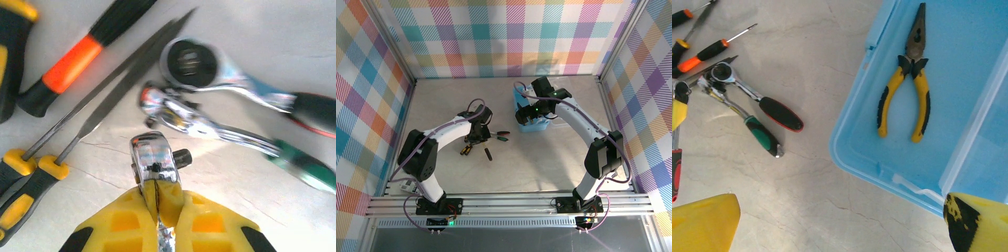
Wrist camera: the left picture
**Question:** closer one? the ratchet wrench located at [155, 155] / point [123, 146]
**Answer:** The ratchet wrench located at [155, 155], I think.

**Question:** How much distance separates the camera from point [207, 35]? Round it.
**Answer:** 12 centimeters.

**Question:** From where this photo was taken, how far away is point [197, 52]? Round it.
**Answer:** Approximately 10 centimeters.

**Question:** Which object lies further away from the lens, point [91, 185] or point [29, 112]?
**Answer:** Probably point [91, 185].

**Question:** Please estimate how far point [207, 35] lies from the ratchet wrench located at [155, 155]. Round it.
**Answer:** I'd say 8 centimeters.

